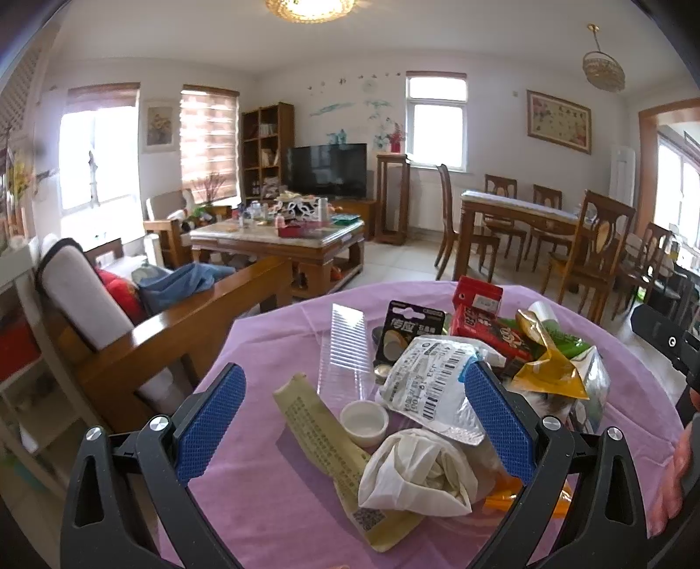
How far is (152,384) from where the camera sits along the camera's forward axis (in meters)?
0.587

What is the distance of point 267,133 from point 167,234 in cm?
222.7

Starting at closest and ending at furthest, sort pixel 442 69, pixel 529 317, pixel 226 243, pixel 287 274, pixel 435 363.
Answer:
pixel 435 363 → pixel 529 317 → pixel 287 274 → pixel 226 243 → pixel 442 69

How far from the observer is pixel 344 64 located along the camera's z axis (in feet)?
9.322

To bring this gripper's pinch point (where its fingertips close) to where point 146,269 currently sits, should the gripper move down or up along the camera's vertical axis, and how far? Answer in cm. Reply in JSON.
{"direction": "up", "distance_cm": 12.2}

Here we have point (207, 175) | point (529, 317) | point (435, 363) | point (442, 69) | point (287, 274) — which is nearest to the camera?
point (435, 363)

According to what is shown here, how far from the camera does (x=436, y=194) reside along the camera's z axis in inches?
123.83

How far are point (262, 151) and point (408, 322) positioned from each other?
4194 mm

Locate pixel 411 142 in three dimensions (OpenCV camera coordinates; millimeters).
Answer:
(773, -1950, 3062)

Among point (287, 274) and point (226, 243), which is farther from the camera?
point (226, 243)

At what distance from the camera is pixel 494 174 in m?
2.735

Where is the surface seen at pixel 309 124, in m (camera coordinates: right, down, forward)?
(-0.623, -2.520, 3.428)

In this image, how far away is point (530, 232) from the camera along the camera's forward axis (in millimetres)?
2556

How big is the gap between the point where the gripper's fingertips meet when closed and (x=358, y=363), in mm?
150

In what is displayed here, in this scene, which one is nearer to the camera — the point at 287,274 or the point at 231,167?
the point at 287,274

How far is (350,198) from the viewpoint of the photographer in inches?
131.27

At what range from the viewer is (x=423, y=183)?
3.150 m

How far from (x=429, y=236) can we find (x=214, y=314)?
306.5 cm

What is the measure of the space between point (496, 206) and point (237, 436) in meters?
1.993

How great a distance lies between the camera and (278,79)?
3243 millimetres

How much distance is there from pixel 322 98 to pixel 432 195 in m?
2.163

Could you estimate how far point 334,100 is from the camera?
10.310 ft

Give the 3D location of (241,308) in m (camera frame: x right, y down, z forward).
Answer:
(-0.363, 0.051, 0.843)

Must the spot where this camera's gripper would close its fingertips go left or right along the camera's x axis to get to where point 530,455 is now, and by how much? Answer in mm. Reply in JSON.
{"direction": "right", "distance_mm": 52}

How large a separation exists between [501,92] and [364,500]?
380.8 centimetres

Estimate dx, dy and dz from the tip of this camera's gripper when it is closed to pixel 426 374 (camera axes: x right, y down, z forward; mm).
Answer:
(56, 24, 57)
